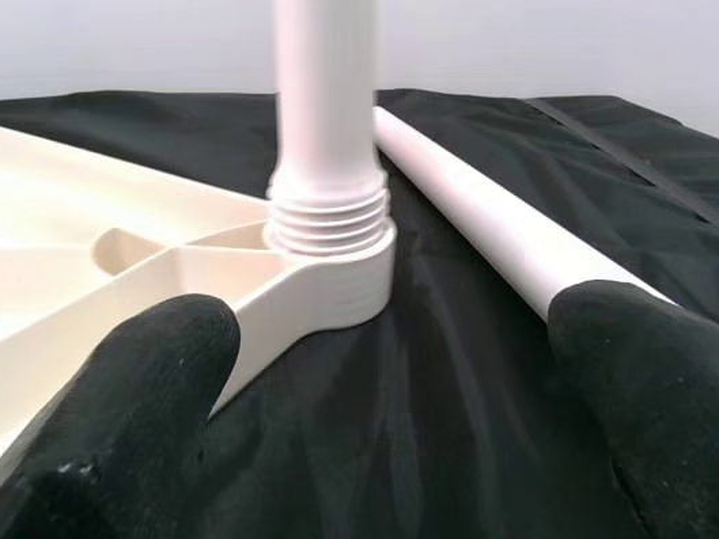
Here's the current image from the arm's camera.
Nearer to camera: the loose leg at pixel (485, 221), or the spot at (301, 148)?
the spot at (301, 148)
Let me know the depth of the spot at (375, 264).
~19.8 cm
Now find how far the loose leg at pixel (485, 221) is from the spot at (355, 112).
~8.5 cm
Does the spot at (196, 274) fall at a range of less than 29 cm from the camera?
yep
